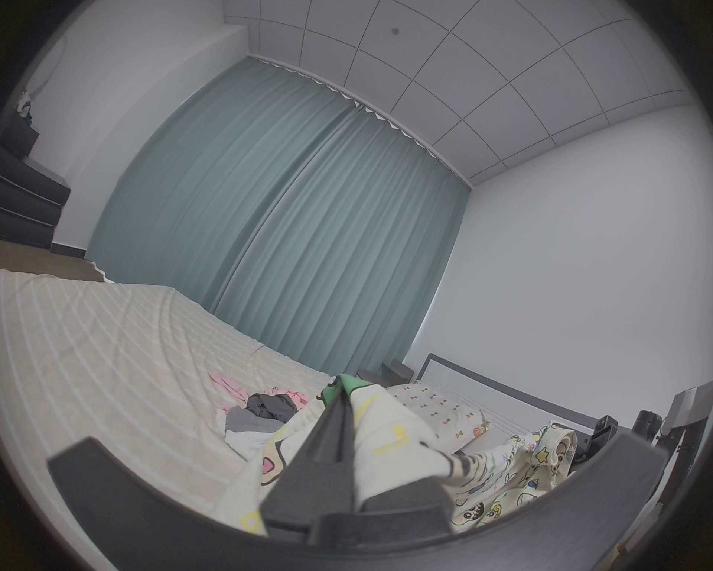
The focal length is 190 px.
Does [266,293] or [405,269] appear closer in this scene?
[266,293]

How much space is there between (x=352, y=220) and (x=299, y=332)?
104.6 centimetres

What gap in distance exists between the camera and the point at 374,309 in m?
1.681

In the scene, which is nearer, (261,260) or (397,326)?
(261,260)

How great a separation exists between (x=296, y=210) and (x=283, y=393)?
1325 mm

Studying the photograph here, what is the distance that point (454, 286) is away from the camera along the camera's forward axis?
1644mm

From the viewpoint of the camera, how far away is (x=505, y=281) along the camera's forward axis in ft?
3.750

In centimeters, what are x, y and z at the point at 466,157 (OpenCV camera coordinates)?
(126.5, -143.5, 174.1)

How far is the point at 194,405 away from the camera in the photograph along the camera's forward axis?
379 mm

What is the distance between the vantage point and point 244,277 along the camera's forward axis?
135.6cm

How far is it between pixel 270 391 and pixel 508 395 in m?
1.123

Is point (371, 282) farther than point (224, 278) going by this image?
Yes

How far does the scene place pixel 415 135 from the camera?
5.921 feet

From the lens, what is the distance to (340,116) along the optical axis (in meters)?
1.588

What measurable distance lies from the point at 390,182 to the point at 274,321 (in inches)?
64.84

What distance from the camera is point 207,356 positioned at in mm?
646

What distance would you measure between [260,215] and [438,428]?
5.982 feet

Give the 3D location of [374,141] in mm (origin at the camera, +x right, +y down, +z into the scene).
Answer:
(197, -1484, 1702)

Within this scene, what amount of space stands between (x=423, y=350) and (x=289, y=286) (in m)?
1.250

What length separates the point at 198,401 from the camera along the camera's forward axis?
40.4cm

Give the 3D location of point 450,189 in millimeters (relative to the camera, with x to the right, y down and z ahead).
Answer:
(1121, -1123, 1976)
